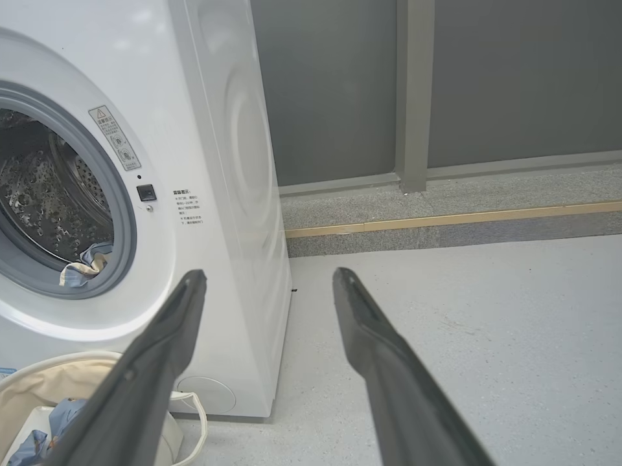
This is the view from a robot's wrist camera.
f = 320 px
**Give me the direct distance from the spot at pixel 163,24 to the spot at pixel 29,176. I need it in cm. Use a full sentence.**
A string stretched from the spot at pixel 163,24 to the spot at pixel 29,176 would measure 43 centimetres.

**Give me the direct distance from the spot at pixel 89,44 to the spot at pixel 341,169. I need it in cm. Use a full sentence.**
A string stretched from the spot at pixel 89,44 to the spot at pixel 341,169 would measure 102 centimetres.

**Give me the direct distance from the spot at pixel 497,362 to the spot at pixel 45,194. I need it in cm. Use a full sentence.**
A string stretched from the spot at pixel 497,362 to the spot at pixel 45,194 would measure 95 centimetres.

